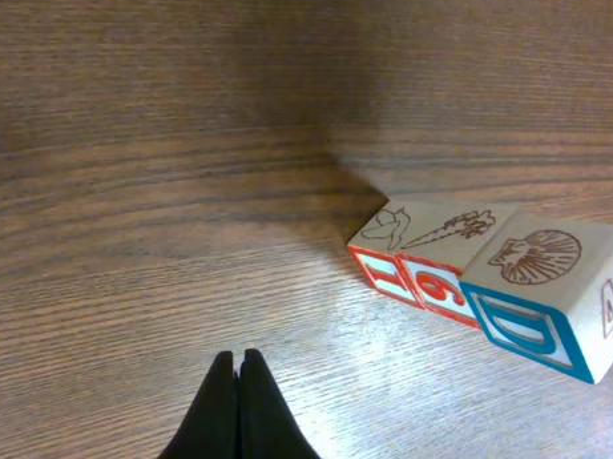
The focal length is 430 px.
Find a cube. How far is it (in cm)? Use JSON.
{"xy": [553, 281], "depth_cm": 11.0}
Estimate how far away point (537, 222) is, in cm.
12.8
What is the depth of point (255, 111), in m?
0.16
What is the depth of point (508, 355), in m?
0.24
